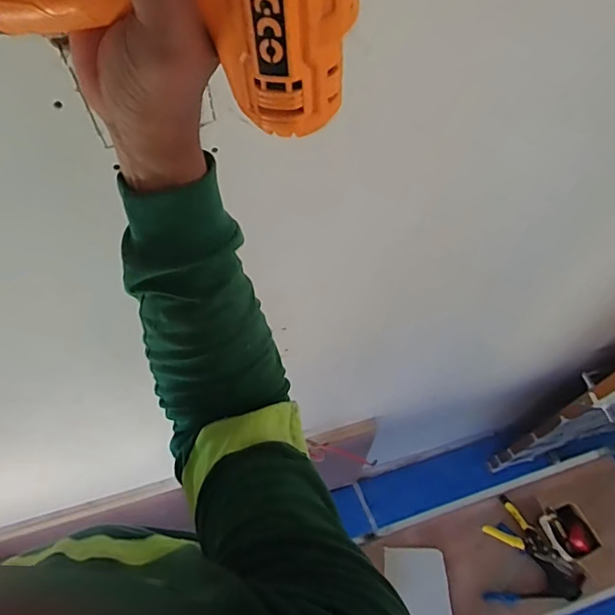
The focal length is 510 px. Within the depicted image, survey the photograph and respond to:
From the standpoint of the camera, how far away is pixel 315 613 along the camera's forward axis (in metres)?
0.250

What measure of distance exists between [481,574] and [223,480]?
1242mm

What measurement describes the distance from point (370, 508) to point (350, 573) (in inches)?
81.10

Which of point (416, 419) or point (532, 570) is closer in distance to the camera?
point (532, 570)

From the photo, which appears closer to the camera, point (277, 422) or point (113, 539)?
point (277, 422)

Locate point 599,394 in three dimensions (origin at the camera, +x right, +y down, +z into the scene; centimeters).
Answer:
(85.5, 25.3, 148.6)

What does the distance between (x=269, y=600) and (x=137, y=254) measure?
8.36 inches

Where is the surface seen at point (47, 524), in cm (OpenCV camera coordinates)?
(-70.2, 58.4, 137.0)

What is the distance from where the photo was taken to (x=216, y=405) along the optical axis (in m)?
0.389

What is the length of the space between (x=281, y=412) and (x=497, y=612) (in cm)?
123.9

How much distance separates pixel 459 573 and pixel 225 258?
1.328m

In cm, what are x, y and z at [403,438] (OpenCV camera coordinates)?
(38.0, 52.0, 202.1)

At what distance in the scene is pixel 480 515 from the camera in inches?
55.28

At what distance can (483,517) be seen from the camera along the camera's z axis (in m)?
1.400

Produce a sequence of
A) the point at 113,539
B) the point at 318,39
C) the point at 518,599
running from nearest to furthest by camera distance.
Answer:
the point at 318,39, the point at 113,539, the point at 518,599

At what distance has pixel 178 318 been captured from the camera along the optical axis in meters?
0.358

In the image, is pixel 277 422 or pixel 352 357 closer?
pixel 277 422

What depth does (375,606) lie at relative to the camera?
10.34 inches

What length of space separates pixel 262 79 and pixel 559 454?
2.216 m

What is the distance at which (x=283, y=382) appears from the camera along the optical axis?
0.430m

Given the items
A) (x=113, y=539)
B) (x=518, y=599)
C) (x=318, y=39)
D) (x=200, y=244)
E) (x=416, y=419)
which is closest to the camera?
(x=318, y=39)

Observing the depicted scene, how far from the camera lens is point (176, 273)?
0.330 metres

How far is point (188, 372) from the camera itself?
0.384 meters
